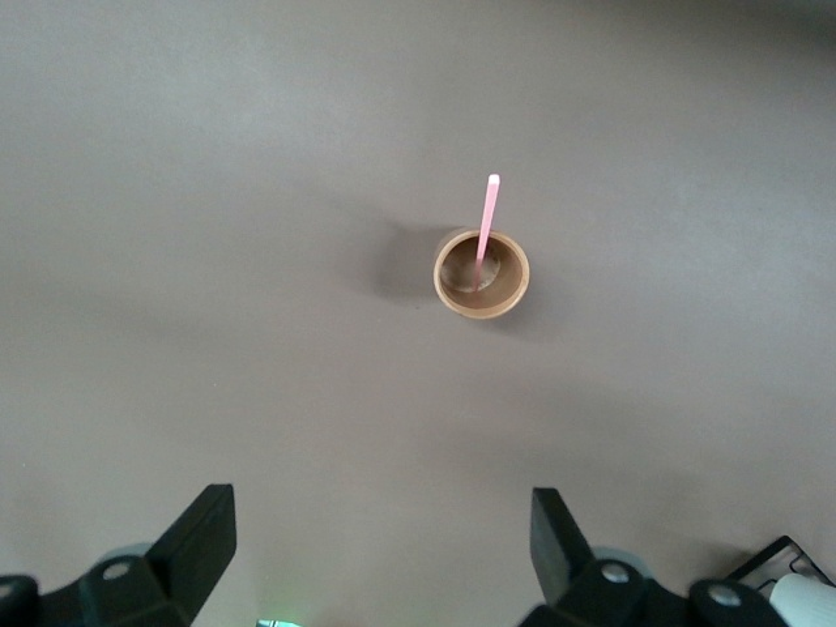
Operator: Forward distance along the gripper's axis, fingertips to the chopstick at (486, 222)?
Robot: 25.5 centimetres.
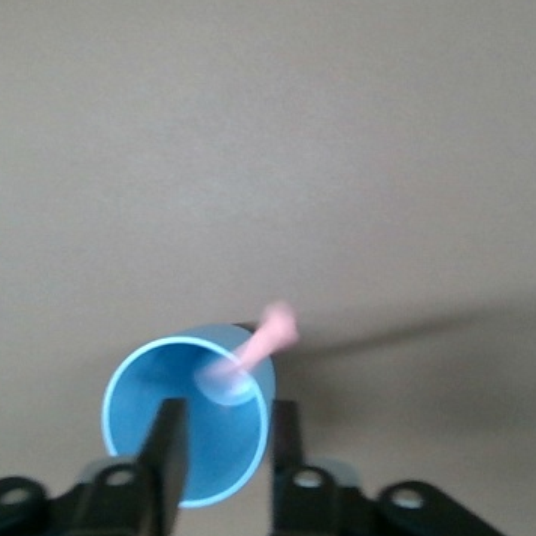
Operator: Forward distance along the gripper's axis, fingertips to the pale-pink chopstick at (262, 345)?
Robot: 19.3 centimetres.
